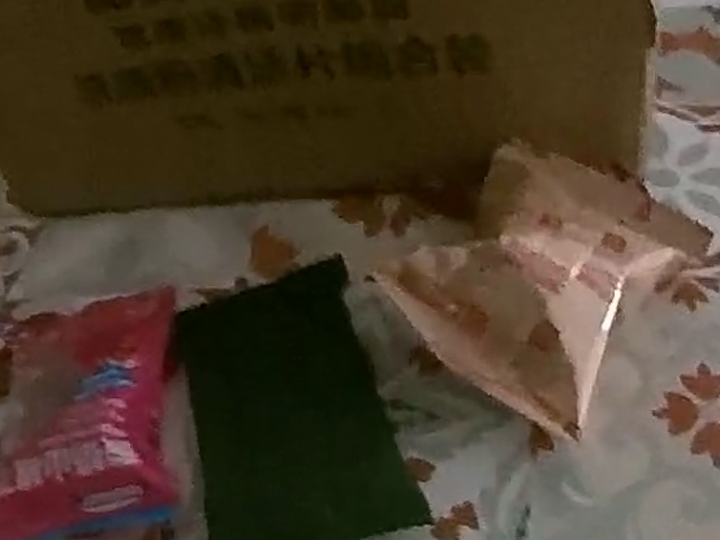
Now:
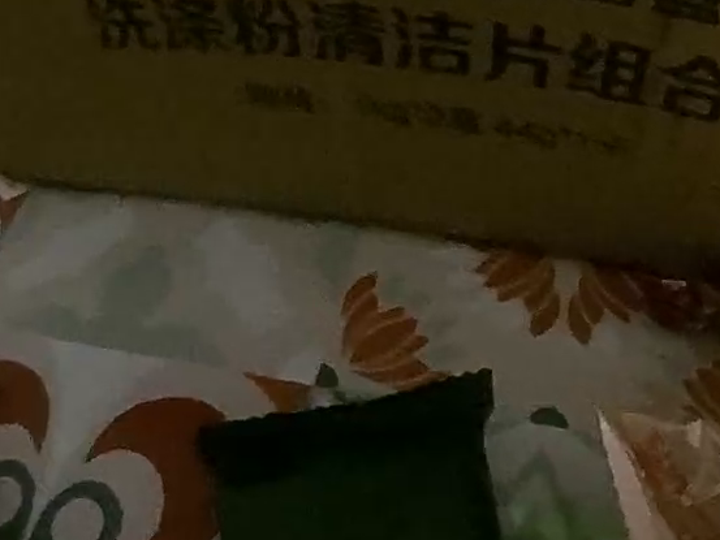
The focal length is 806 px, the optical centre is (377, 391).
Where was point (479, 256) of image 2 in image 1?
[335, 203]
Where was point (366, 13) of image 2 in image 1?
[228, 58]
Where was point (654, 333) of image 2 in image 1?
[446, 223]
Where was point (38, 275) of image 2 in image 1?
[59, 264]
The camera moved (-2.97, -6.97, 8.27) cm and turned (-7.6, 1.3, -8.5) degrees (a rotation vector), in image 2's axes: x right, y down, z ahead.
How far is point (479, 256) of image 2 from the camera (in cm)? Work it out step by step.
Same point in image 1: (335, 203)
Lens distortion: small
Without the rotation = (335, 203) rotated by (7.6, -1.3, 8.5) degrees = (352, 80)
Shift in y = 80 − 256 = -176 px
Pixels from centre = 80 − 391 = -311 px
Depth = (focal length × move down − pixels from centre × move ahead) / shift = (806 × (-6.97) − (-311) × 8.27) / (-176) = (-5617.82 − (-2571.97)) / (-176) = -3045.85 / (-176) = 17.3 cm
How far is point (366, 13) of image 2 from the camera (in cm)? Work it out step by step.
Same point in image 1: (228, 58)
Lens distortion: too large to triangulate
Estimated depth ≈ 12.3 cm
